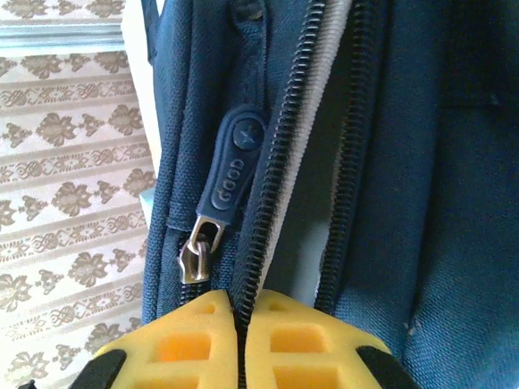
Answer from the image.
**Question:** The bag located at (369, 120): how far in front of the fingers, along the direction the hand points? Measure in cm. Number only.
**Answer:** 2.5

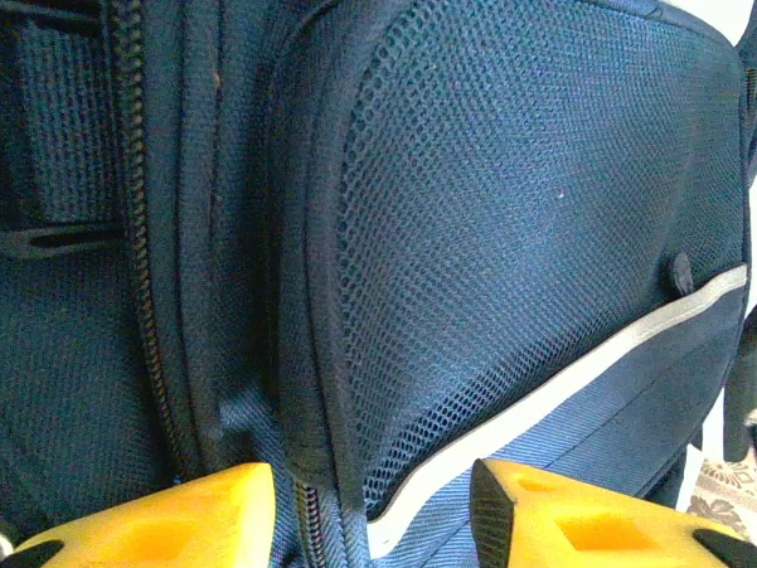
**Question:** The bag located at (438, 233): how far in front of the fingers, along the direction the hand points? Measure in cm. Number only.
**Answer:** 2.3

